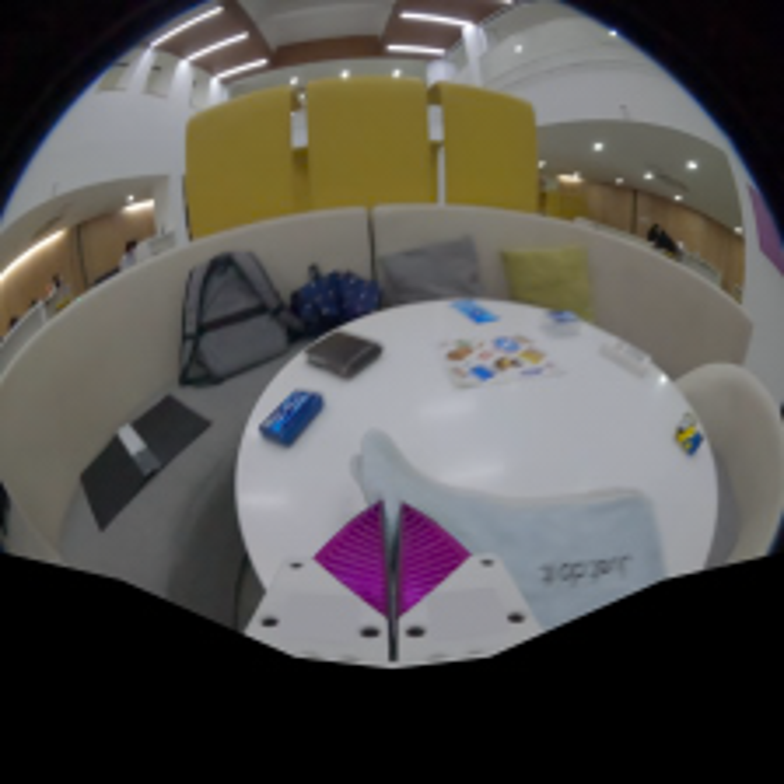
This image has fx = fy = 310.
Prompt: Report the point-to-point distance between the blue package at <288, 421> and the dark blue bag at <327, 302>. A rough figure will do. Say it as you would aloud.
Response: seven hundred ninety-eight millimetres

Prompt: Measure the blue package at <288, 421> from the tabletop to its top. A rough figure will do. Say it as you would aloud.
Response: twenty-four millimetres

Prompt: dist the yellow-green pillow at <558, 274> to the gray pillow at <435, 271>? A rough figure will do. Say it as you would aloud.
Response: five hundred thirty-seven millimetres

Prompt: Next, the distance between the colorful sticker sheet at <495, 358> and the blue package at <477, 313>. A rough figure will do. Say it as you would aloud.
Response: two hundred four millimetres

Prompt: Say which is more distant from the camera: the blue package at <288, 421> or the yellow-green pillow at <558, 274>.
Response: the yellow-green pillow

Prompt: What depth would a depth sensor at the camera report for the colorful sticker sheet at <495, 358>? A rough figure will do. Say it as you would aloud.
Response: five hundred thirty-two millimetres

